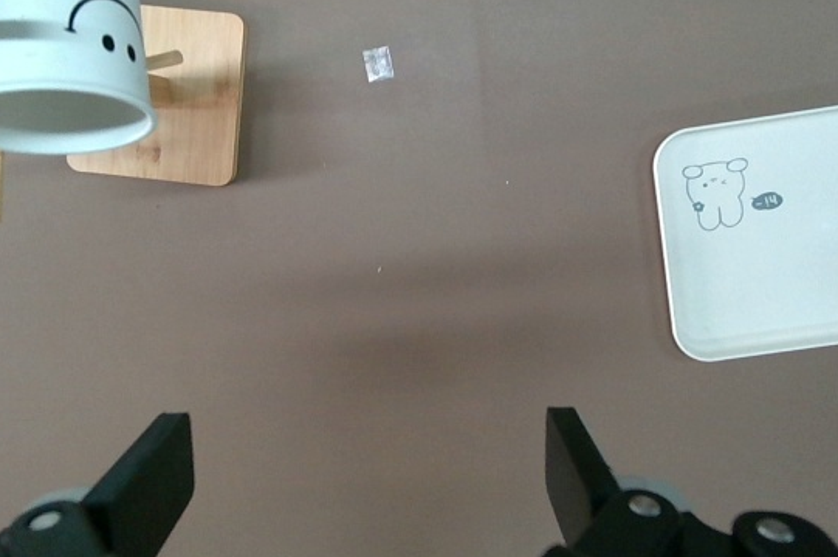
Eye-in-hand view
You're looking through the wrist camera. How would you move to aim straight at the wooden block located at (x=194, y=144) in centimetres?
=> That's 19 cm left and 8 cm up.
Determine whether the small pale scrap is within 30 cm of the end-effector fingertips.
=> No
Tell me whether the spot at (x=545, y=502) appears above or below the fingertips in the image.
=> The spot at (x=545, y=502) appears below the fingertips in the image.
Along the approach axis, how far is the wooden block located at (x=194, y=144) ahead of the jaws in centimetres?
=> 40 cm.
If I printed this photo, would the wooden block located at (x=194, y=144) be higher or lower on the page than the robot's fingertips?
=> The wooden block located at (x=194, y=144) is higher in the photo.
